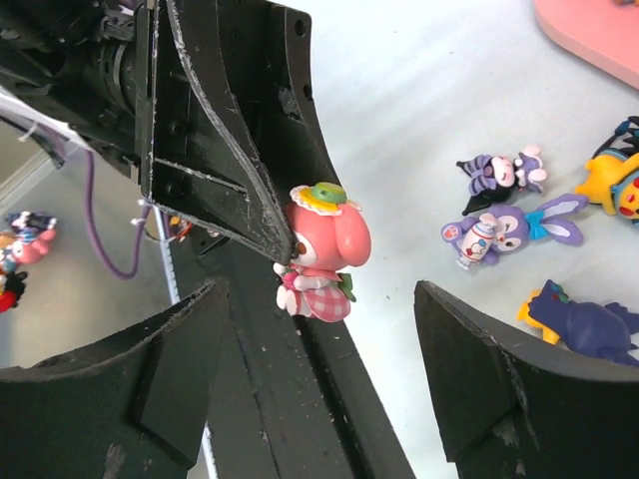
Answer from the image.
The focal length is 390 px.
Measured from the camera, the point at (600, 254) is 10.5 inches away.
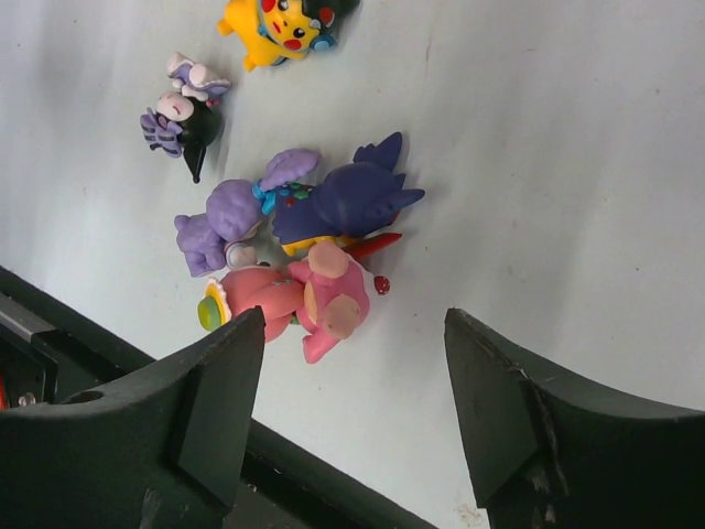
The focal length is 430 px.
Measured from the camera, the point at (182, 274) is 11.2 inches away.
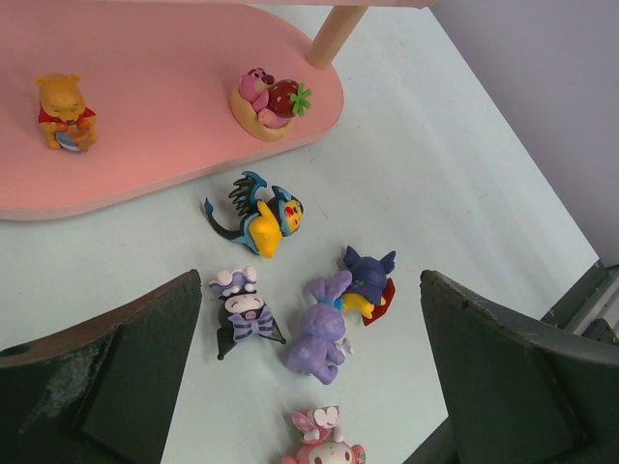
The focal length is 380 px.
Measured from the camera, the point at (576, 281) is 22.5 inches away.
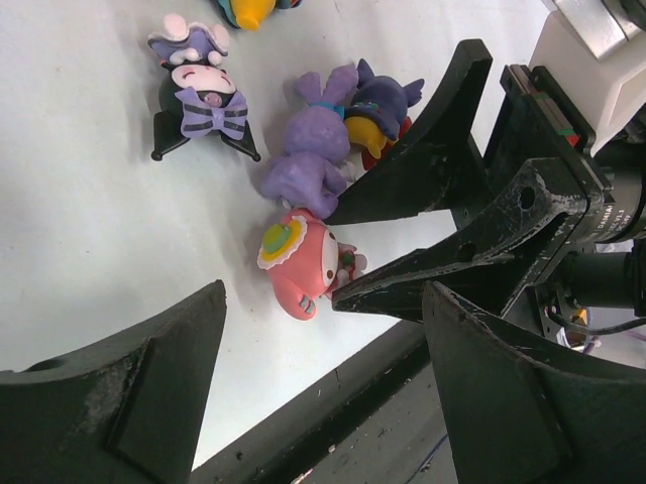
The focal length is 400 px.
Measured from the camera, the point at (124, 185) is 6.9 inches away.
